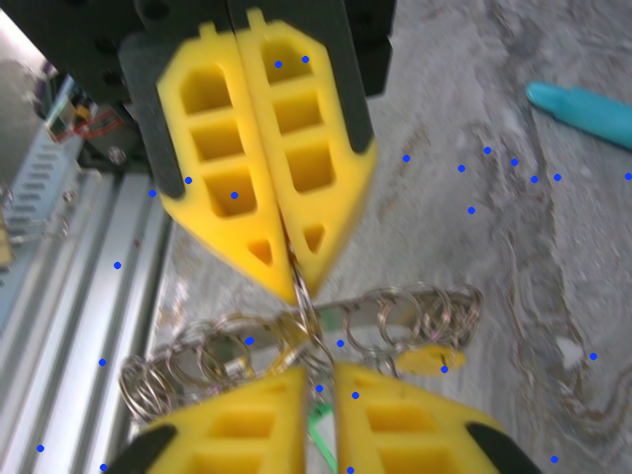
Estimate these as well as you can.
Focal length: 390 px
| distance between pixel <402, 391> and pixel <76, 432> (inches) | 10 |
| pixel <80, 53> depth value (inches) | 4 |
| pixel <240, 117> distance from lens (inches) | 3 |
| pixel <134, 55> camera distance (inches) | 3 |
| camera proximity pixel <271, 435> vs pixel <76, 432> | pixel <271, 435> |
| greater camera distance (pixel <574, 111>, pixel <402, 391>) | pixel <574, 111> |
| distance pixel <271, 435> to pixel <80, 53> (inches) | 4 |
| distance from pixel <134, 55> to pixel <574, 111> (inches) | 16 |
